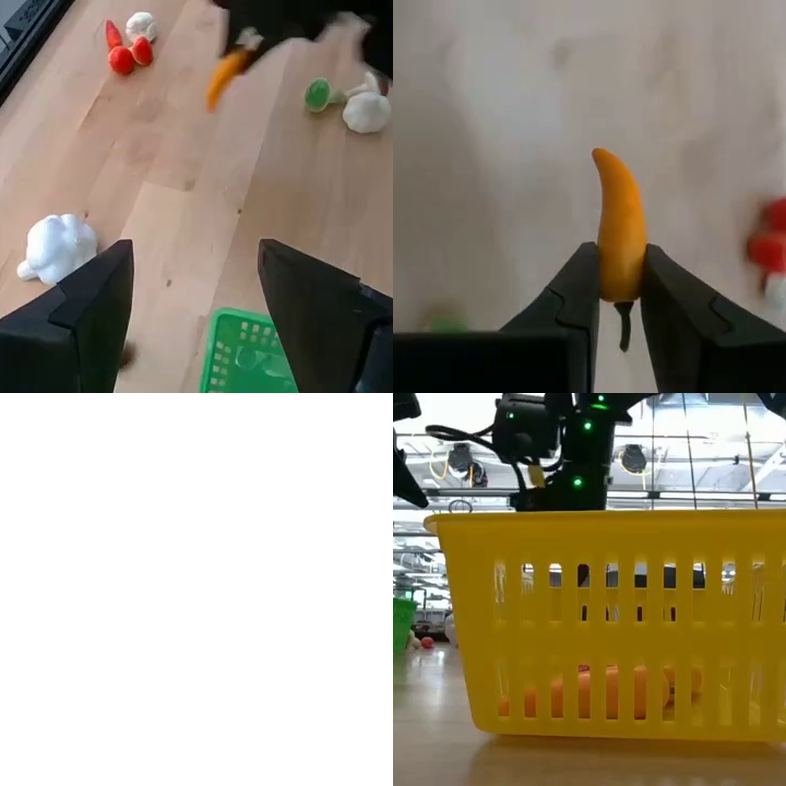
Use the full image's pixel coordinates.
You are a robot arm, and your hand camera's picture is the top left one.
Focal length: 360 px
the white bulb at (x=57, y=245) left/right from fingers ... left: 9.0 centimeters
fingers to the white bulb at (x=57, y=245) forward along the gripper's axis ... 13.9 centimeters
